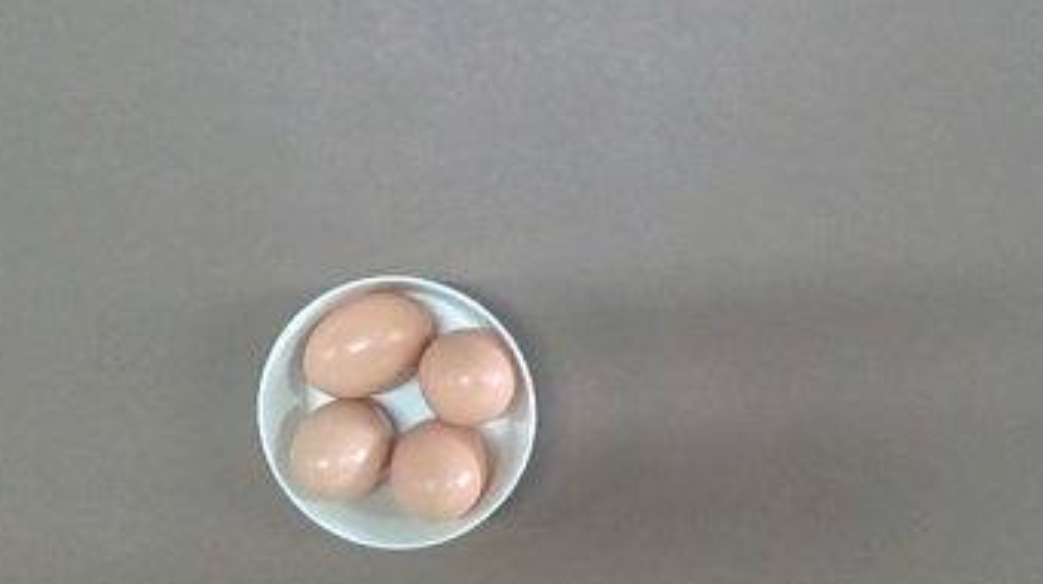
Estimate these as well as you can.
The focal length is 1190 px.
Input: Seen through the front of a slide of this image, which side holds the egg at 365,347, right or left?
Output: left
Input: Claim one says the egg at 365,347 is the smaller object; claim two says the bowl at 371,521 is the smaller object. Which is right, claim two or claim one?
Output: claim one
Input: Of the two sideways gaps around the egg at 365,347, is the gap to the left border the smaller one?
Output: yes
